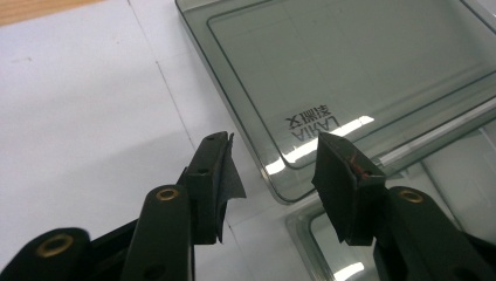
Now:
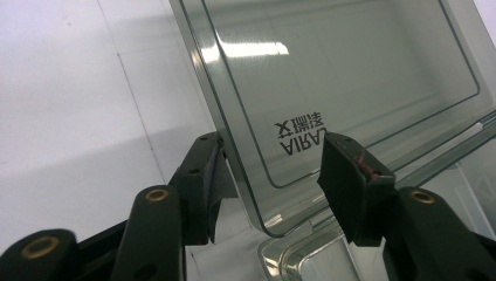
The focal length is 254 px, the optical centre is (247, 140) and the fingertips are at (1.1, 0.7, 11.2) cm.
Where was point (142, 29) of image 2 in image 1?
[173, 38]
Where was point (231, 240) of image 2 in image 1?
[263, 214]
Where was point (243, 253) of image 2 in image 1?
[275, 224]
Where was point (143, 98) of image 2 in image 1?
[179, 96]
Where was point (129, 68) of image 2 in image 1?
[166, 72]
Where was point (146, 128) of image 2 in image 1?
[184, 121]
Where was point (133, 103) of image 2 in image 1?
[172, 101]
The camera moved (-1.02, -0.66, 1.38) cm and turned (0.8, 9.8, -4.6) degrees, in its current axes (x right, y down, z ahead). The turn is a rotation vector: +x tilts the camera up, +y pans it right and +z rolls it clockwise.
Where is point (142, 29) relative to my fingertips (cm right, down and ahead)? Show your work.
Match in image 1: (173, 38)
Lens distortion: small
Corrected for the turn = (173, 38) rotated by (-0.8, -9.8, 4.6) degrees = (133, 28)
Parallax in x = 133 - 142 = -9 px, too small to triangulate
Estimated depth ≈ 13.1 cm
Right of the camera = (x - centre x) × depth / focal length = (142 - 247) × 13.1 / 254 = -5.4 cm
Down from the camera = (y - centre y) × depth / focal length = (29 - 140) × 13.1 / 254 = -5.7 cm
From the fingertips = (right, down, depth) - fingertips = (-5.4, -5.7, 13.1) - (1.1, 0.7, 11.2) = (-6.5, -6.4, 1.9) cm
Would closing now pinch that exact spot? no
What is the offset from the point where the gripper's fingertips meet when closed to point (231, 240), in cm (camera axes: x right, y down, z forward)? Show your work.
Match in image 1: (263, 214)
Lens distortion: small
Corrected for the turn = (263, 214) rotated by (-0.8, -9.8, 4.6) degrees = (213, 218)
Parallax in y = 218 - 240 = -22 px
Pixels from centre = 218 - 140 = 78 px
Depth = (focal length × move down - pixels from centre × move ahead) / parallax = (254 × (-0.66) - 78 × 1.38) / (-22) = (-167.64 - 107.64) / (-22) = -275.28 / (-22) = 12.5 cm
Right of the camera = (x - centre x) × depth / focal length = (231 - 247) × 12.5 / 254 = -0.8 cm
Down from the camera = (y - centre y) × depth / focal length = (240 - 140) × 12.5 / 254 = 4.9 cm
From the fingertips = (right, down, depth) - fingertips = (-0.8, 4.9, 12.5) - (1.1, 0.7, 11.2) = (-1.9, 4.2, 1.3) cm
Would closing now pinch that exact spot? no
